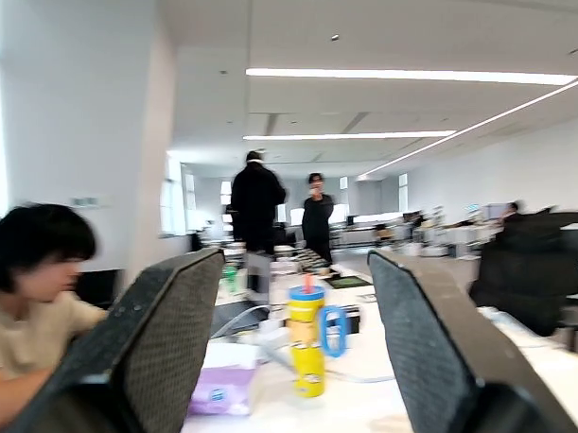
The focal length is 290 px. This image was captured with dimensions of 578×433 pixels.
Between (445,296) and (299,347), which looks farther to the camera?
(299,347)

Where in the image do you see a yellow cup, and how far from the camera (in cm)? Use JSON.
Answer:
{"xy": [307, 360], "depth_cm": 53.9}

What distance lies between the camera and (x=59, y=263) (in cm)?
75.2

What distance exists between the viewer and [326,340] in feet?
1.75

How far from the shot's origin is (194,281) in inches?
3.00

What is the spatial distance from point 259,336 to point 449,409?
31.92 inches

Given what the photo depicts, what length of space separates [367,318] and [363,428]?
530mm

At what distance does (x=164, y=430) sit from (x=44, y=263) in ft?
2.94

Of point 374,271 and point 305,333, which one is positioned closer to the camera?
point 374,271

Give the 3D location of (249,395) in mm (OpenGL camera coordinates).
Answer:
(-72, -324, -497)

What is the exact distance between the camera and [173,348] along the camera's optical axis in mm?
65

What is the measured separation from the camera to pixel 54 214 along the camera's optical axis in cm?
76.7

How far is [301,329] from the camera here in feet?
1.78

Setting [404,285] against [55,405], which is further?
[404,285]

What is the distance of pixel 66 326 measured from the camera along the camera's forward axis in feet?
2.94

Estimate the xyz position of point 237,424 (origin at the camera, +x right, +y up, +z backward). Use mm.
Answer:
(-90, -365, -478)

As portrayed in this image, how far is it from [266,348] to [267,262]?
343 mm

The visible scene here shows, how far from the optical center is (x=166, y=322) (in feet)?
0.20
